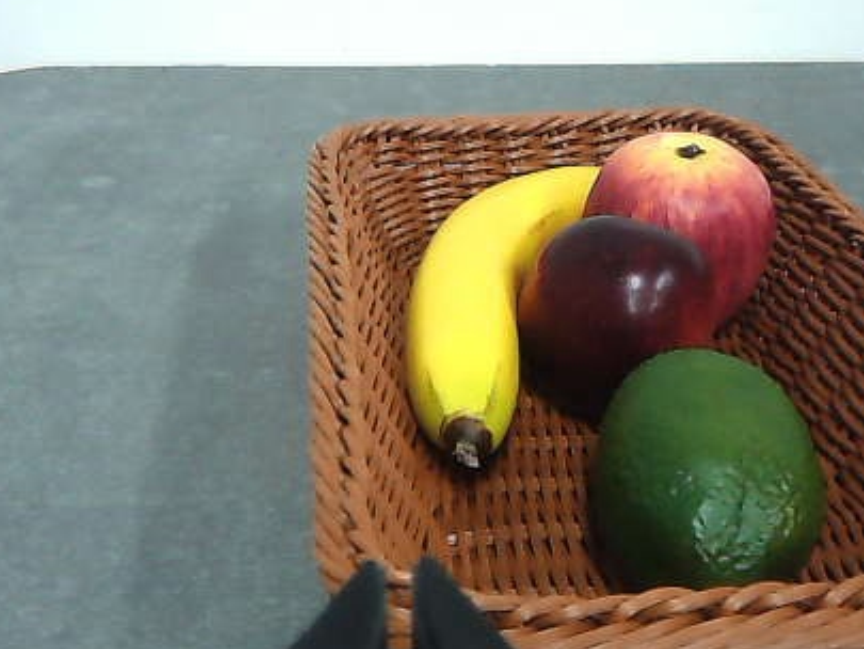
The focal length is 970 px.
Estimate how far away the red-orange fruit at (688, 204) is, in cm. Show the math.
Physical size ≈ 6.9 cm
Edges: (621, 145), (763, 272)
Apparent size = √((763 - 621)² + (272 - 145)²) = 191 px
Distance = focal length · physical size / apparent size = 970 · 6.9 / 191 = 35.0 cm
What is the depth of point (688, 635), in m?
0.188
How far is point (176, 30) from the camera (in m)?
0.686
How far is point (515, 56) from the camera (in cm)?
70.7
